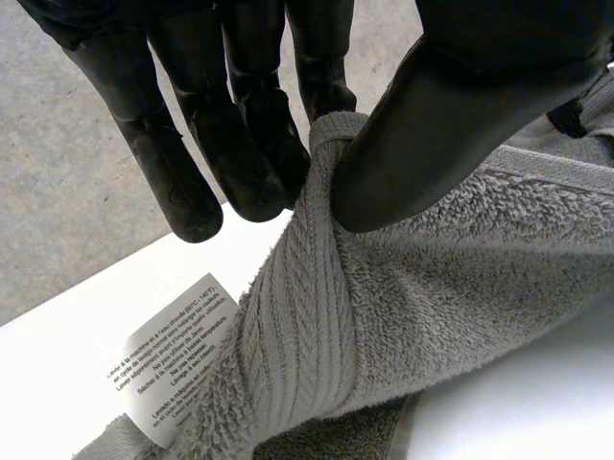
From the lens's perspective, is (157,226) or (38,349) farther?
(157,226)

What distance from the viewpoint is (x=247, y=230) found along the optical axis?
543 mm

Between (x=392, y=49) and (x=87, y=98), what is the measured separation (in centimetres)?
64.6

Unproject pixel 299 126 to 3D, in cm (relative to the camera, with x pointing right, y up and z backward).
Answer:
(-1.7, 22.0, -77.3)

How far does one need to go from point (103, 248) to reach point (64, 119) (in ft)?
0.678

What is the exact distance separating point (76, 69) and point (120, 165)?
14.9cm

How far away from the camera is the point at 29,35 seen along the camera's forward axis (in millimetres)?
521

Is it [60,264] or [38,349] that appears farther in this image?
[60,264]

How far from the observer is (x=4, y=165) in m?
0.531

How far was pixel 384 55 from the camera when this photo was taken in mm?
854

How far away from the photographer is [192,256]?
1.768 ft

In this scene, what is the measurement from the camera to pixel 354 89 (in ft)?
2.714

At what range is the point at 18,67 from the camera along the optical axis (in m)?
0.521

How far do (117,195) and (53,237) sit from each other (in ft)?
0.371

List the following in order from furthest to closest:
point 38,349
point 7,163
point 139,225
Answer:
point 139,225, point 7,163, point 38,349

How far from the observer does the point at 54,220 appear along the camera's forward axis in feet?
1.882

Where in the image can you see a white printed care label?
(168, 355)

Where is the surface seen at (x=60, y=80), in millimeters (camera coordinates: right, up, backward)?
(-363, 224, -548)
